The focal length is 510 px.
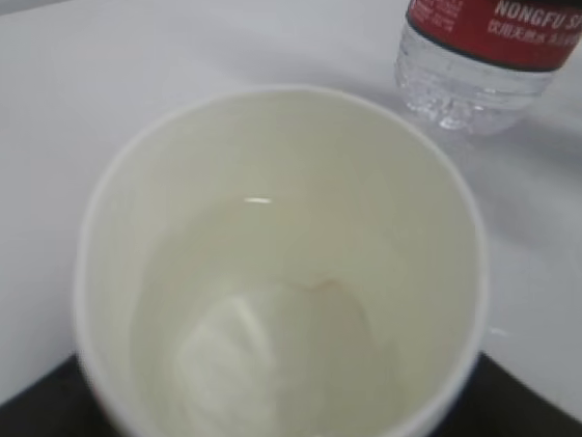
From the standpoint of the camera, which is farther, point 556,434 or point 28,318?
point 28,318

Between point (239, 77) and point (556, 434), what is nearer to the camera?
point (556, 434)

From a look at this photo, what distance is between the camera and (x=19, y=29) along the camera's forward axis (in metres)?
0.323

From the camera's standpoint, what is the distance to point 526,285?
0.204 m

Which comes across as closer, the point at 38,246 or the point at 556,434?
the point at 556,434

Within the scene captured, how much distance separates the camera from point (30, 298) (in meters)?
0.169

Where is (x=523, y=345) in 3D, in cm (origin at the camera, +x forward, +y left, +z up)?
(18.2, -8.0, -4.3)

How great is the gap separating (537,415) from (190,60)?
0.940 feet

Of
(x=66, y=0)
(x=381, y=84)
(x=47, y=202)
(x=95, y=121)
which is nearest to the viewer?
(x=47, y=202)

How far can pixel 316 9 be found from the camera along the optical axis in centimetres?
39.6

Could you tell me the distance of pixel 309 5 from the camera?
0.401 m

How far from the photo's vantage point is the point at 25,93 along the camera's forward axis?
0.265 metres

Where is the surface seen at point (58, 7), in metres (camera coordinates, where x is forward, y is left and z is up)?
(0.357, 0.167, 0.151)

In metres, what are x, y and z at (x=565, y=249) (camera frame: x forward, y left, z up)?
(0.223, -0.116, -0.013)

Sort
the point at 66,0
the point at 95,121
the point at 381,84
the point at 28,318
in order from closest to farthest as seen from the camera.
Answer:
the point at 28,318 < the point at 95,121 < the point at 381,84 < the point at 66,0

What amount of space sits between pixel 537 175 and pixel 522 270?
75 mm

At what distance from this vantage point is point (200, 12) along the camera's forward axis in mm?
374

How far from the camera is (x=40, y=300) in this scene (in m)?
0.170

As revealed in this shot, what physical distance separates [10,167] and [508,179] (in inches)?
9.19

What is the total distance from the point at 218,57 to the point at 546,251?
21.7 cm

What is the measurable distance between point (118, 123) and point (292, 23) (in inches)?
6.96

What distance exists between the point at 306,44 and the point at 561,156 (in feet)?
0.566

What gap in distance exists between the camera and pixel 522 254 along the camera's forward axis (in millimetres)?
217
